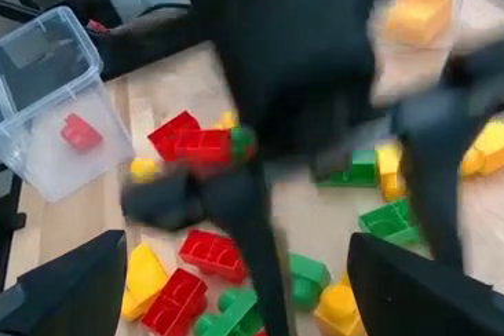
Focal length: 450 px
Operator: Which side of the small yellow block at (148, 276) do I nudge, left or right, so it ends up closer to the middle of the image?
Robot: left
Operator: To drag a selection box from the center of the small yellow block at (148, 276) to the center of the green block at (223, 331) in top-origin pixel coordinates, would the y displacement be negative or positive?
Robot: positive
